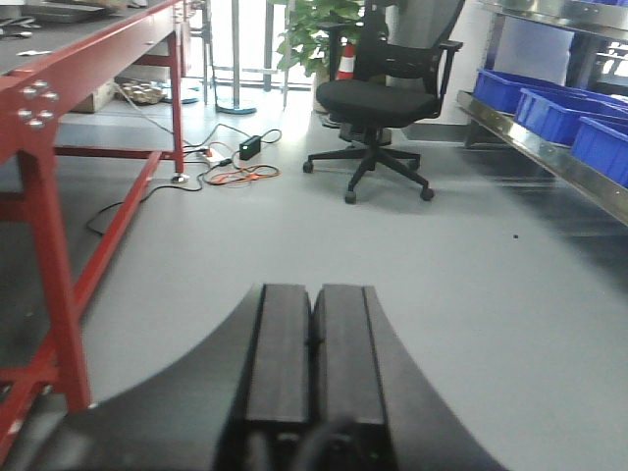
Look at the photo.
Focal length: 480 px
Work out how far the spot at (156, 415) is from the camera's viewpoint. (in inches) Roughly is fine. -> 3 in
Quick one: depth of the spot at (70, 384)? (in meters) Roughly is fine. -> 1.12 m
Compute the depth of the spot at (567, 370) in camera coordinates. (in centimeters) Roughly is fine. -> 134 cm
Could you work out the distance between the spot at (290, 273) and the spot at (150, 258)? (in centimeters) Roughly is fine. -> 51 cm
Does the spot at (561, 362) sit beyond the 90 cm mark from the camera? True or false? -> true
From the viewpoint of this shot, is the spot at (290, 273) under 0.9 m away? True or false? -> false
